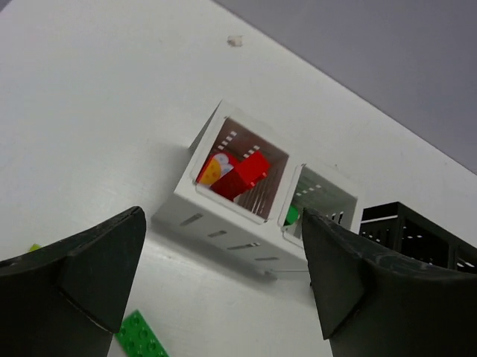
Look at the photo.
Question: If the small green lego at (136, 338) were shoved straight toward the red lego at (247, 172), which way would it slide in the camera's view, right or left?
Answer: Right.

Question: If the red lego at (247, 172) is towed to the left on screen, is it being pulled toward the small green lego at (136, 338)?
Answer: Yes.

